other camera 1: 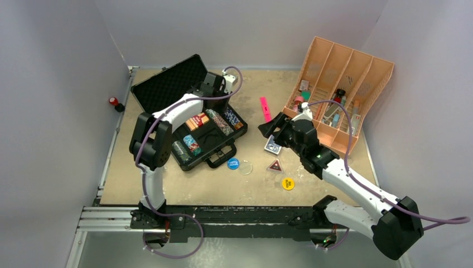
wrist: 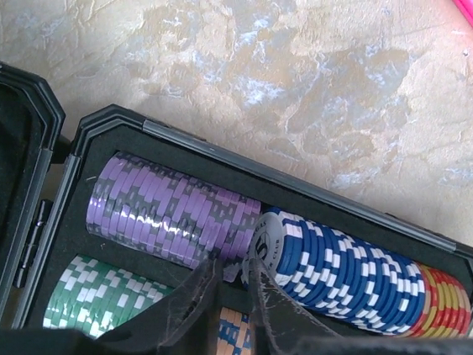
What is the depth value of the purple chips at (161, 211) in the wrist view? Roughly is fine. I'd say 15 cm.
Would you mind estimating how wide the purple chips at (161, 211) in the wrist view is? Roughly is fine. 4 cm wide.
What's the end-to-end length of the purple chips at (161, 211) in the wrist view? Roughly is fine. Probably 7 cm.
